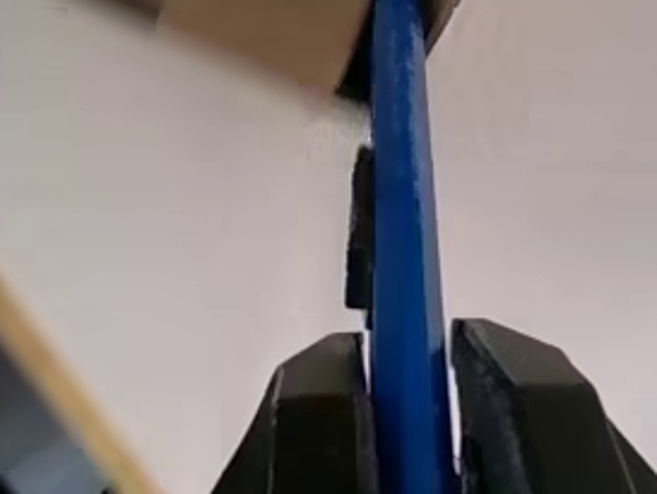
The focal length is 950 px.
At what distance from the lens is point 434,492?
0.07m

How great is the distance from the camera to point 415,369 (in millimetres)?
81

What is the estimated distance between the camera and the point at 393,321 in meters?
0.09

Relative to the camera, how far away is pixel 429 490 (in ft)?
0.23

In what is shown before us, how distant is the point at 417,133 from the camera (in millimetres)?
101

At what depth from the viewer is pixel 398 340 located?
0.08m

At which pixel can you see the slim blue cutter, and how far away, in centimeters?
(412, 324), 8.5 centimeters

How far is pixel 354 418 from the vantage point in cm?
7.5

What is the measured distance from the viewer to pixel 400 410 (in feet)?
0.26
